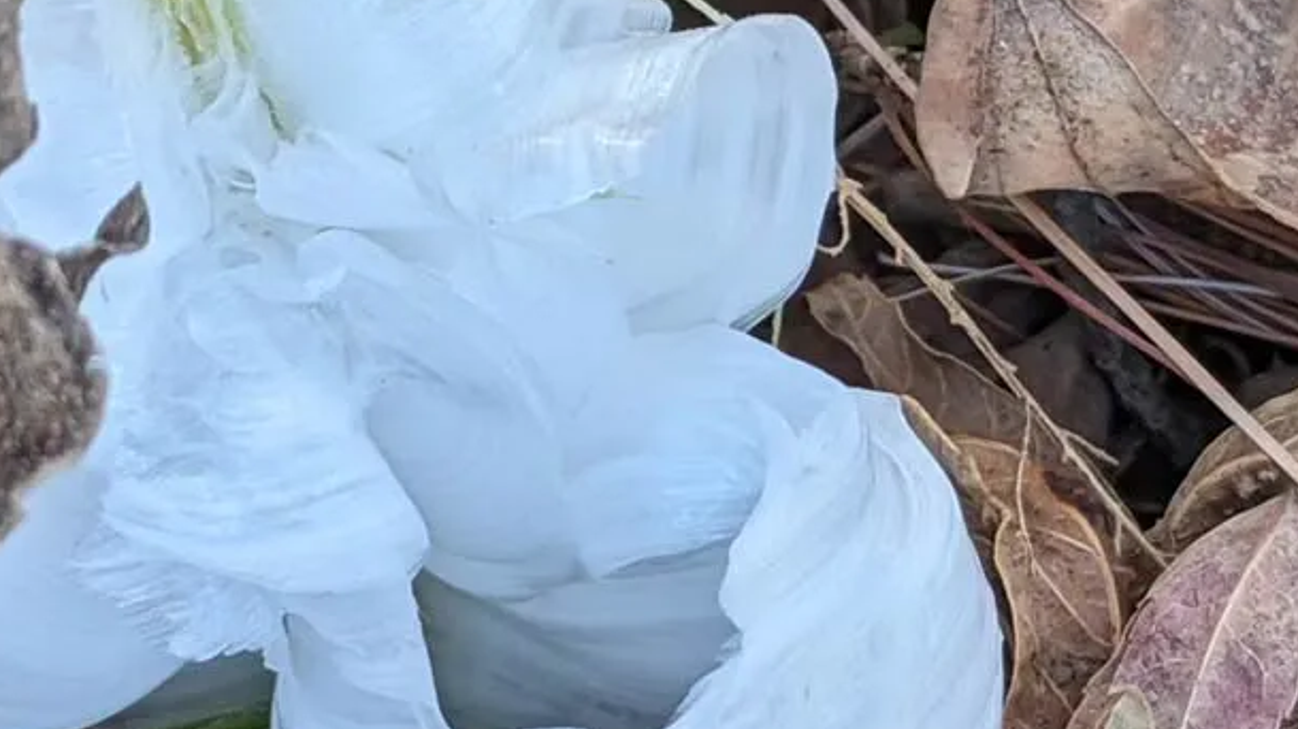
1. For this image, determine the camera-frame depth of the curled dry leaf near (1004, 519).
The z-distance from the camera to the curled dry leaf near (1004, 519) is 21.5 centimetres.
